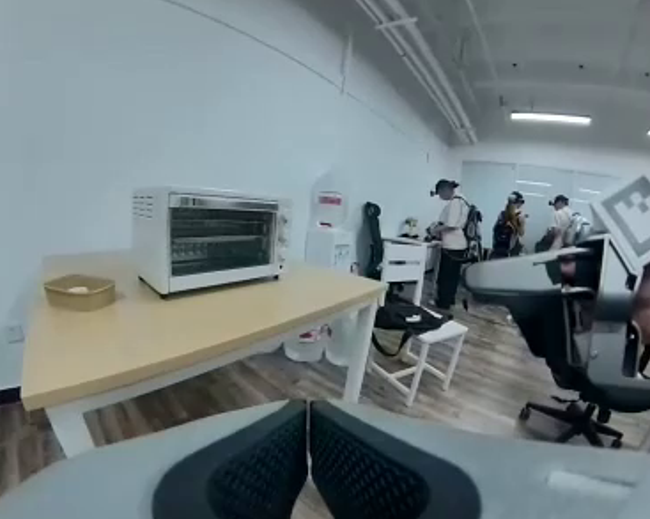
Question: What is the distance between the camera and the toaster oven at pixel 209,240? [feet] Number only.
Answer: 2.2

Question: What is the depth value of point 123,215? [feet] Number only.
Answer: 3.8

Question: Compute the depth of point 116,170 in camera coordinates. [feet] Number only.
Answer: 3.5

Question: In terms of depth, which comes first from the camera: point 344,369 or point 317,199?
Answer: point 344,369

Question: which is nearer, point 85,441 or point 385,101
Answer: point 85,441

